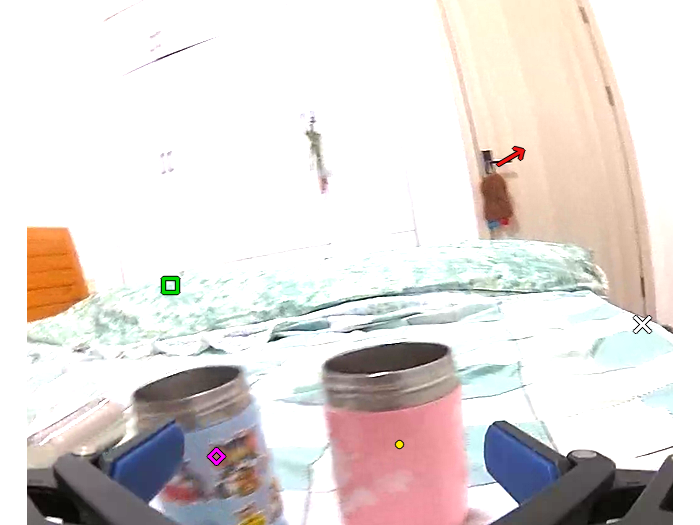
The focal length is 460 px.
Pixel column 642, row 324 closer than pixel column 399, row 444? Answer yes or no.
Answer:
no
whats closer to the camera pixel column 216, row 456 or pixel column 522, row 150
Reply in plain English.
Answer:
Weighing pixel column 216, row 456 against pixel column 522, row 150 for camera distance, the nearer is pixel column 216, row 456.
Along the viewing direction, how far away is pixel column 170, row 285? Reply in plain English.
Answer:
From the viewpoint of this photo, pixel column 170, row 285 is 137 cm away.
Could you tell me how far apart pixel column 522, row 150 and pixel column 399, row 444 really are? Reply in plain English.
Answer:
distance from pixel column 522, row 150 to pixel column 399, row 444 is roughly 219 cm
